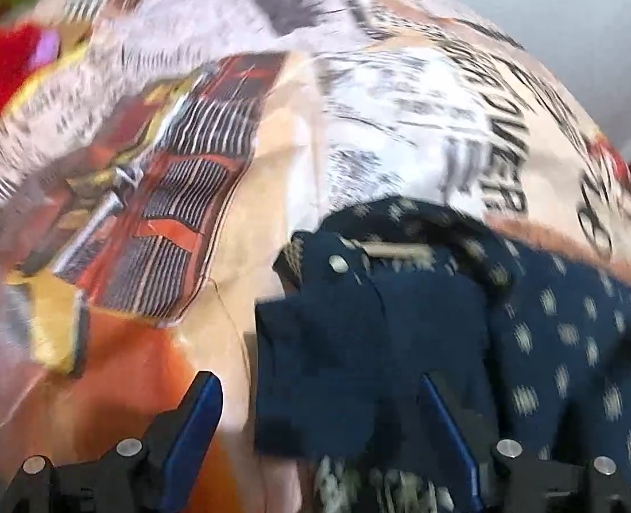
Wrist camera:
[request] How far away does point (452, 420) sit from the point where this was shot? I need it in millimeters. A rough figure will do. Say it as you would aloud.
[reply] Seventy-nine millimetres
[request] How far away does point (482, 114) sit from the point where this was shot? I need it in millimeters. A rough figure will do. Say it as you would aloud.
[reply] Two hundred forty-two millimetres
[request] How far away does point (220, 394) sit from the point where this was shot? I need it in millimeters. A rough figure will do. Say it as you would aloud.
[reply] One hundred three millimetres
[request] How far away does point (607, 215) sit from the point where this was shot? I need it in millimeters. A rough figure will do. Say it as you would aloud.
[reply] Two hundred seventy-four millimetres
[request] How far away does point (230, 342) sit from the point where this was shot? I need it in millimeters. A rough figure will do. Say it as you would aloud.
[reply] One hundred seventy-seven millimetres
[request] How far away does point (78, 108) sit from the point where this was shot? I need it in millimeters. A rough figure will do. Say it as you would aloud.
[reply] One hundred eighty-eight millimetres
